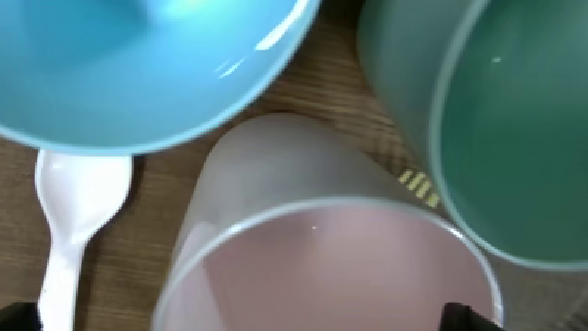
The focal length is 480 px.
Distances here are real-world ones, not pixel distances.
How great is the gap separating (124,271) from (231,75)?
4.96 inches

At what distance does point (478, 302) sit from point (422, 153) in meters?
0.041

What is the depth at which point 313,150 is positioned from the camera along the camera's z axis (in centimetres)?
12.4

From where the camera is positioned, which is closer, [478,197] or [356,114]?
[478,197]

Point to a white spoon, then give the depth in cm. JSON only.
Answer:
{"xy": [72, 244], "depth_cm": 17.0}

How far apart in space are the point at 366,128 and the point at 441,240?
7.1 centimetres

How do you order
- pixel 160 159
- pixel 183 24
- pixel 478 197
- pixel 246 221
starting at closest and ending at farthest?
1. pixel 246 221
2. pixel 478 197
3. pixel 183 24
4. pixel 160 159

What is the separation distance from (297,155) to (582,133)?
0.078 metres

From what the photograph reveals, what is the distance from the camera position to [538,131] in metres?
0.146

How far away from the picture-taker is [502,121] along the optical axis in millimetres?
157

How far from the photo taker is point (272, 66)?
3.05 inches

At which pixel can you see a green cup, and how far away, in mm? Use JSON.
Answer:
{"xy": [550, 84], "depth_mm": 152}

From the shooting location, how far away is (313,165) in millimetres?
112

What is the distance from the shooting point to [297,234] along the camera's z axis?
182 mm

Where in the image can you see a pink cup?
[322, 296]

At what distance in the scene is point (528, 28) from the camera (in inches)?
6.30

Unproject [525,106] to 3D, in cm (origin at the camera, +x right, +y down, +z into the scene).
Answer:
(7.1, -1.8, 15.5)

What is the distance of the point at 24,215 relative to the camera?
17.1 cm

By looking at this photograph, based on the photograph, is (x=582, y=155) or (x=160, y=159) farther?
(x=160, y=159)

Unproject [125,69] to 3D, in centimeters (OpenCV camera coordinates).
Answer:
(-4.3, -2.4, 11.7)
